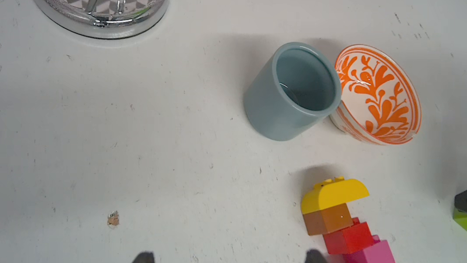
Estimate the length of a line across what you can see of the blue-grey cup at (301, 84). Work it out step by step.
True size ~ 9.8 cm
Endpoints: (262, 134), (324, 56)
Size in the image = sqrt((324 - 262)**2 + (134 - 56)**2) = 100 px
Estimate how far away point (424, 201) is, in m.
0.355
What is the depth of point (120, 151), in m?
0.268
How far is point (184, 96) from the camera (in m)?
0.313
